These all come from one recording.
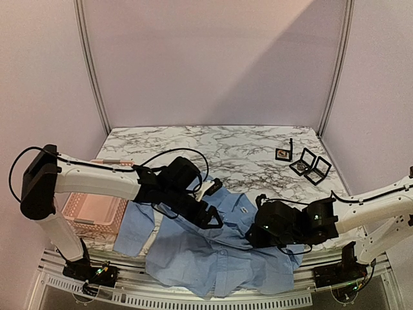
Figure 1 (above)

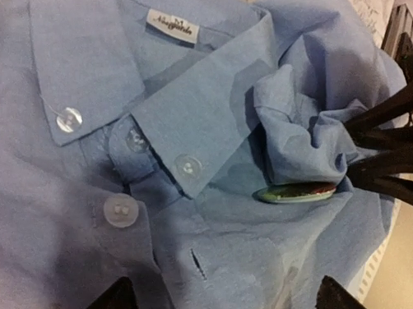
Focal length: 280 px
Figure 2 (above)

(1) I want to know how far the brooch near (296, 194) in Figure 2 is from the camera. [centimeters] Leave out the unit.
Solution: 13.0
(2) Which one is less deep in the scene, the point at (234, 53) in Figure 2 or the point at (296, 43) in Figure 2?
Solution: point at (234, 53) in Figure 2
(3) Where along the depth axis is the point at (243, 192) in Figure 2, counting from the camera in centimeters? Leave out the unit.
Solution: 14.2
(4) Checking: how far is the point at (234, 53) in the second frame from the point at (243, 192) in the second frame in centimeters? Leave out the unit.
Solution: 7.3
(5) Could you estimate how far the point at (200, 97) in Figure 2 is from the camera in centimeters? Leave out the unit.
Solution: 13.2
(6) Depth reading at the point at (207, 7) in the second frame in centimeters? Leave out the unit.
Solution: 16.5
